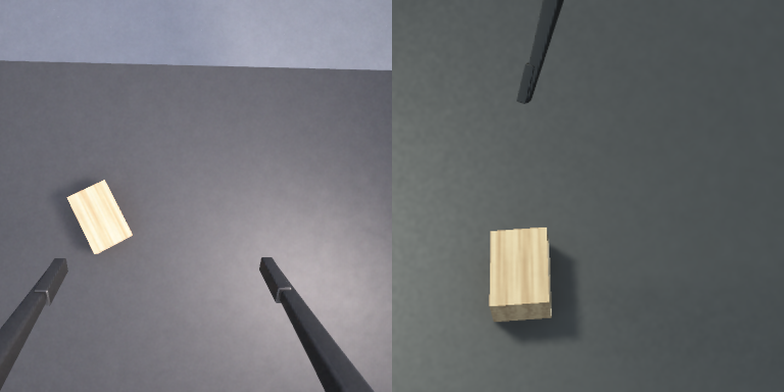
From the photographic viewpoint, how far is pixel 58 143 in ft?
0.871

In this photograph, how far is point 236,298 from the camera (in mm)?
272

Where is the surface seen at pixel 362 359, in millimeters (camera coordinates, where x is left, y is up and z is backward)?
(-169, -167, -286)

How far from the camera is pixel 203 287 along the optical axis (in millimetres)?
268

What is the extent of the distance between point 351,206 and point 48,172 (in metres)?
0.330

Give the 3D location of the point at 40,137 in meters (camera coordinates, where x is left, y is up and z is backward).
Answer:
(0.159, 0.060, -0.263)

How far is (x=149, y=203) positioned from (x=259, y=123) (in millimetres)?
157

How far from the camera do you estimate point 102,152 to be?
0.894 feet

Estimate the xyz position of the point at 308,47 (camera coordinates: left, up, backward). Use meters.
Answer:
(-0.501, 0.672, -1.251)

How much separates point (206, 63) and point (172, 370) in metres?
1.150

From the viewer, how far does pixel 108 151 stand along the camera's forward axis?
0.274 meters

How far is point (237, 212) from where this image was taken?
0.948 ft

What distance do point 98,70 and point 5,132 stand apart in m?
0.117

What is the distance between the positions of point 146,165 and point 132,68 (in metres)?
0.114

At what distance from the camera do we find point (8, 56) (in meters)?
0.979

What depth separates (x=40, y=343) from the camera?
0.230 metres

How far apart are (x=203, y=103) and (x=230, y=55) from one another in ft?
3.301

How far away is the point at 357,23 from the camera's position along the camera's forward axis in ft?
4.371
